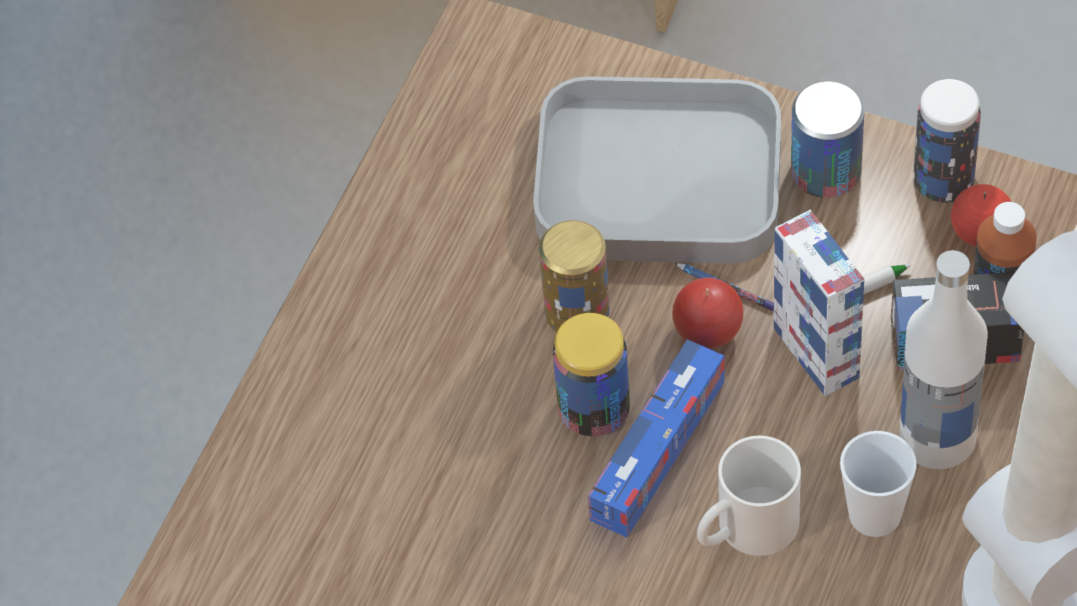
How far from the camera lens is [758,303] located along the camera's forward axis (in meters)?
3.362

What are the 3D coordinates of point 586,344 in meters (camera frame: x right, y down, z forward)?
(0.047, 0.040, 3.202)

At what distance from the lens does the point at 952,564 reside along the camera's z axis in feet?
10.461

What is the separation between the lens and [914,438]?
3.222 meters

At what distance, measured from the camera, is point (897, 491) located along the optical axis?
3125 mm

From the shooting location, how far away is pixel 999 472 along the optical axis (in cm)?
303.2

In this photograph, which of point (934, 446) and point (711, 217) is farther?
point (711, 217)

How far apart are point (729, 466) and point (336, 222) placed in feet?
1.758

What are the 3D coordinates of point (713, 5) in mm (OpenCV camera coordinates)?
(246, -417, 4629)

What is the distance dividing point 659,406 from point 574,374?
3.95 inches

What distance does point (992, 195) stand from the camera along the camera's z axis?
3.356 meters

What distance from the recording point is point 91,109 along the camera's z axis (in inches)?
180.48

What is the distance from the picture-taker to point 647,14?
4.626 meters

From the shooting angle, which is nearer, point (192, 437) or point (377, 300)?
point (377, 300)

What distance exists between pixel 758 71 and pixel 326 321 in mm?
1328

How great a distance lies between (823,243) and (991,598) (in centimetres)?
37.5

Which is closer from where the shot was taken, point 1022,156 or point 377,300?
point 377,300
